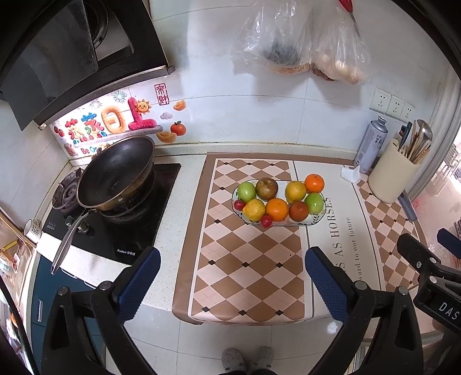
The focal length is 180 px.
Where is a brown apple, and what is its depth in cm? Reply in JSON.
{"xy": [267, 188], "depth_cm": 48.0}
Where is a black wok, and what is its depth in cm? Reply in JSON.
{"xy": [115, 173], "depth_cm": 55.0}
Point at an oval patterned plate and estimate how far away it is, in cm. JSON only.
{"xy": [317, 221], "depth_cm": 44.5}
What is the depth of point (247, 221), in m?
0.460
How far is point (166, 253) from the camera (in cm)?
43.9
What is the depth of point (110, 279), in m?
0.385
